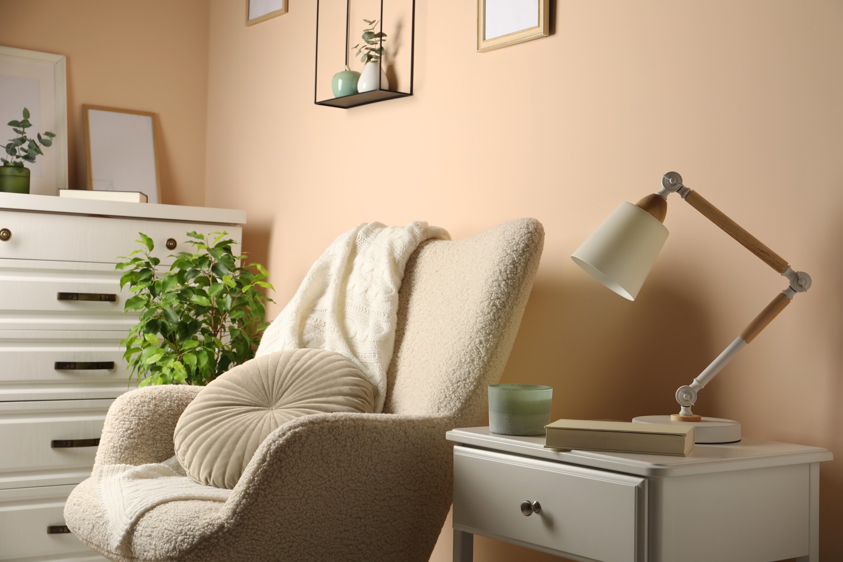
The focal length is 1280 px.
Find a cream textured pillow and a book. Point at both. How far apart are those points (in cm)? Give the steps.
Cream textured pillow: at (263, 408), depth ≈ 231.9 cm
Book: at (620, 436), depth ≈ 183.9 cm
Difference across the image ≈ 57.3 cm
Depth difference = 231.9 - 183.9 = 48.0 cm
Total distance = √(difference across the image² + depth difference²) = √(57.3² + 48.0²) = 74.7 cm
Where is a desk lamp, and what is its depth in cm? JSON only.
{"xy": [634, 263], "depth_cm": 192.9}
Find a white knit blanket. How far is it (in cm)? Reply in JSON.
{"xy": [352, 299], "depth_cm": 254.3}
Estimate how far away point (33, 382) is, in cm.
298.6
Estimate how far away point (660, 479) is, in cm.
176.0
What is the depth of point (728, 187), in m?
2.14
